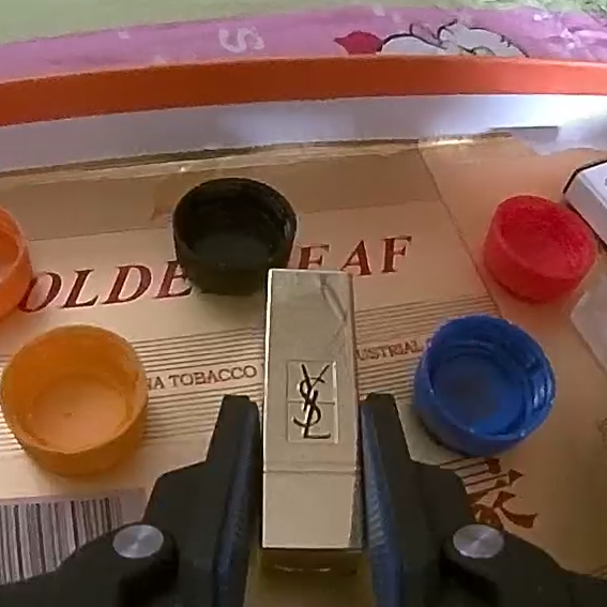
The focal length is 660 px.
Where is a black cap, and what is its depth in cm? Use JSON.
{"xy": [233, 228], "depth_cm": 16.4}
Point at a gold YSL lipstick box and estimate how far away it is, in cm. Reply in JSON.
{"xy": [310, 489], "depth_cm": 10.7}
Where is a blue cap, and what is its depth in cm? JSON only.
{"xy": [483, 378], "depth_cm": 14.1}
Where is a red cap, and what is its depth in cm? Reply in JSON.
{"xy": [543, 247], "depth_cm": 17.0}
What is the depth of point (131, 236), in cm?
16.3
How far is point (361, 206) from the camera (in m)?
0.182
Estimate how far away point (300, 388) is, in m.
0.119
